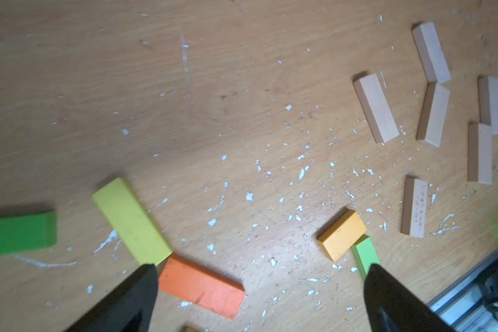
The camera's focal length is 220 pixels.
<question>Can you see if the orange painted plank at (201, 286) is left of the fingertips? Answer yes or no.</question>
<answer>Yes</answer>
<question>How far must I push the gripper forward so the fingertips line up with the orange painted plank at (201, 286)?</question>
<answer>~3.1 in</answer>
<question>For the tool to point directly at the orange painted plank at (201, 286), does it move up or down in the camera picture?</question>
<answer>Down</answer>
